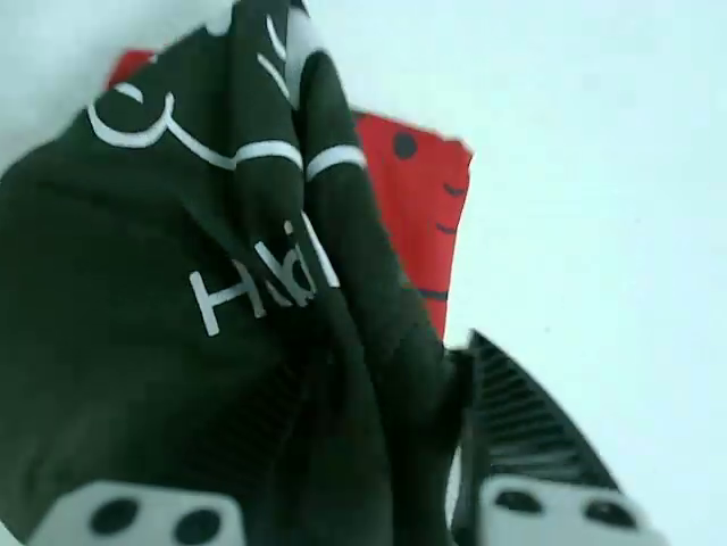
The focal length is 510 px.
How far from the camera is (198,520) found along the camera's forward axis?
0.072 m

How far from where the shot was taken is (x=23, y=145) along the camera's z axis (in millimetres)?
176

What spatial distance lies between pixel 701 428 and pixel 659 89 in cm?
16.7

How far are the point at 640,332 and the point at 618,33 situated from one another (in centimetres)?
13.5

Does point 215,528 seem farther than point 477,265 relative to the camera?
No

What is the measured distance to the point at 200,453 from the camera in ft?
0.286

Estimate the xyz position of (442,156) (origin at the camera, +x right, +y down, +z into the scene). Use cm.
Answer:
(3.2, -4.1, 19.2)

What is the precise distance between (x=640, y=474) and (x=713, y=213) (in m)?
0.131

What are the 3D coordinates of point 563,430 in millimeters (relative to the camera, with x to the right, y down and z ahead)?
(38, 30, 96)

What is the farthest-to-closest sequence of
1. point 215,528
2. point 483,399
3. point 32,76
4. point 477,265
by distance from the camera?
1. point 477,265
2. point 32,76
3. point 483,399
4. point 215,528

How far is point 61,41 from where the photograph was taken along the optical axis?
175mm

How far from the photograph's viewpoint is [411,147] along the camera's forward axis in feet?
0.617

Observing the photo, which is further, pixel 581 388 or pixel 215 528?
pixel 581 388

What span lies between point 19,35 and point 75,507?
0.167 metres

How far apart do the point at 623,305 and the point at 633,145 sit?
7.2 cm

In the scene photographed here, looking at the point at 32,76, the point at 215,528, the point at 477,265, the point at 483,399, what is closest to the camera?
the point at 215,528

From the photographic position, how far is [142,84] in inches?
5.59

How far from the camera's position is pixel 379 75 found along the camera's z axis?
202 mm

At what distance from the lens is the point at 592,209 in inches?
9.09

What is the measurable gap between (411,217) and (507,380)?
0.290 ft

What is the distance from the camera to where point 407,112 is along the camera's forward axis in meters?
0.206

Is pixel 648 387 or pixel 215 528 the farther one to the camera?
pixel 648 387

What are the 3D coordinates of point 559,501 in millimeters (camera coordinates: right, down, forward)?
(30, 34, 76)
